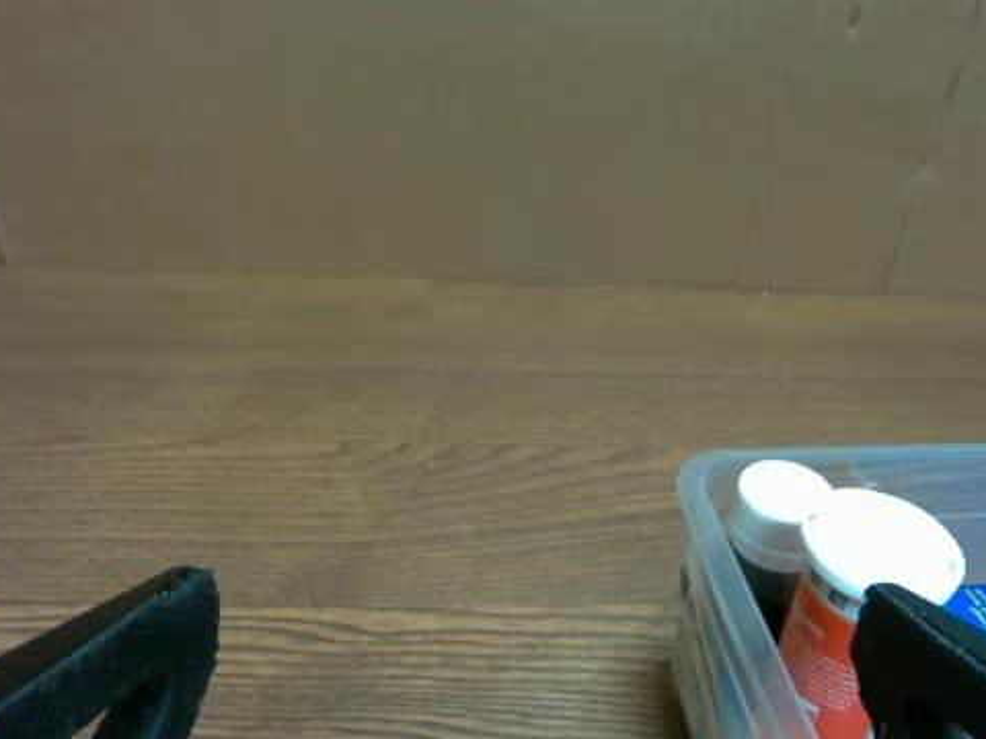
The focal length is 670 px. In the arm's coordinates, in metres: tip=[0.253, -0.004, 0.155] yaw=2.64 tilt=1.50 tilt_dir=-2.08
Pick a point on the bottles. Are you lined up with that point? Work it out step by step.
Bottles: pixel (878, 565)
Spot straight below the gripper: below the picture
Offset right in the picture ~ 0.077 m
Offset up in the picture ~ 0.039 m
Picture right, in the arm's axes = (cos(yaw), sin(yaw)) = (cos(2.64), sin(2.64)) = (-0.877, 0.481)
Picture up, in the arm's axes = (-sin(yaw), cos(yaw)) = (-0.481, -0.877)
Move = offset right * picture right + offset up * picture up = 0.077 * (-0.877, 0.481) + 0.039 * (-0.481, -0.877) = (-0.086, 0.003) m
Goal = tip + move = (0.253, -0.004) + (-0.086, 0.003) = (0.167, -0.001) m
Length of the move = sqrt((-0.086)**2 + 0.003**2) = 0.086 m
Lined up (within 0.02 m)? 0.086 >= 0.02, so no
